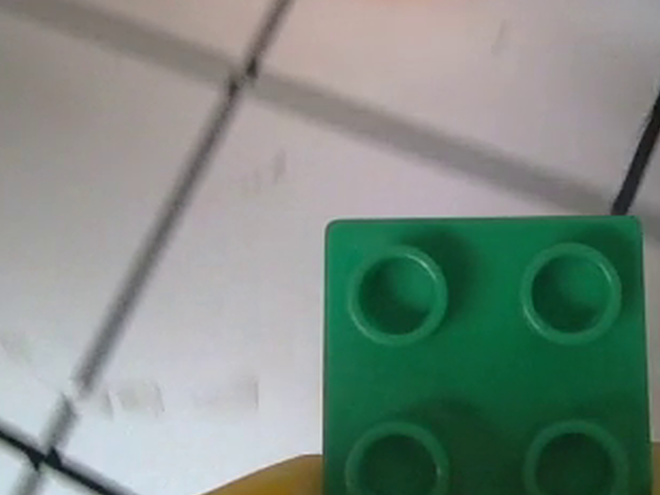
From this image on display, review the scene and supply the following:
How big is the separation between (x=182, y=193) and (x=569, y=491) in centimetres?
15.7

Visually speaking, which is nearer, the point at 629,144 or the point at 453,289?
the point at 453,289

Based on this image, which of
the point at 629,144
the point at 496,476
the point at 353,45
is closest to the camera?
the point at 496,476

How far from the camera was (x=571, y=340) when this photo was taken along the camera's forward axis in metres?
0.069

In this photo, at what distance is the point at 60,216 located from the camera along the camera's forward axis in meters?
0.221

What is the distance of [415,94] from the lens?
200 millimetres

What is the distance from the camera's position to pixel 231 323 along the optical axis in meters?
0.200

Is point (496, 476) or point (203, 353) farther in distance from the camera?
point (203, 353)

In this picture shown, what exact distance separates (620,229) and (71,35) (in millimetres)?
196

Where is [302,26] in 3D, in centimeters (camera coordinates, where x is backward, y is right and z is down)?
(-21.4, -0.7, -5.6)

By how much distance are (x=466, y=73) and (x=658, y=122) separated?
0.047 metres

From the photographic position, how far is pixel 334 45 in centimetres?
21.0

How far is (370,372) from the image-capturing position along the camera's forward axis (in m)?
0.073

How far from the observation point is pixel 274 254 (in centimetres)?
20.1

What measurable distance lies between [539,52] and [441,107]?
0.088 ft

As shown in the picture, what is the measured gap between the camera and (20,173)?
22.8 cm

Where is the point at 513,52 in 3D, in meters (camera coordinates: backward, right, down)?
(-0.195, 0.044, -0.046)
